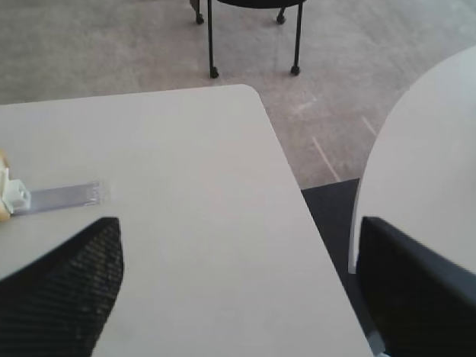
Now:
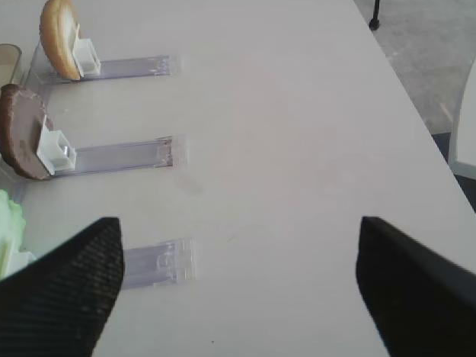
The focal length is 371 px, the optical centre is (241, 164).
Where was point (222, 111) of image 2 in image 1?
[151, 243]
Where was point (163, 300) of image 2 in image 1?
out of view
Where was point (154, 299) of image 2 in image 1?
out of view
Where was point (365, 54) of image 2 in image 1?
[275, 172]
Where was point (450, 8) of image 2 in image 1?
[360, 54]
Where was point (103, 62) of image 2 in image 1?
[32, 193]
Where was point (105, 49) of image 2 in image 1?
[34, 178]
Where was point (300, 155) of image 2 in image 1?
[220, 285]
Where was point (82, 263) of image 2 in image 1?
on the gripper
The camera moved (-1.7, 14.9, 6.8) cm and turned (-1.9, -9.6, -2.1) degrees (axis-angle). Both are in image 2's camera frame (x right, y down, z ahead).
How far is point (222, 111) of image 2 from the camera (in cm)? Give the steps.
Match in image 1: (151, 243)
Lens distortion: small
Corrected for the turn = (151, 243) rotated by (1.9, 9.6, 2.1) degrees = (213, 226)
Disparity in y = 226 - 111 = 115 px
Pixels from centre = 226 - 164 = 62 px
Depth = (focal length * move down - pixels from centre * move ahead) / disparity = (371 * 14.9 - 62 * 6.8) / 115 = (5527.9 - 421.6) / 115 = 5106.3 / 115 = 44.4 cm
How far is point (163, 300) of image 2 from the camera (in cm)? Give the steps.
Match in image 1: out of view, so can't triangulate
Depth ≈ 31.5 cm
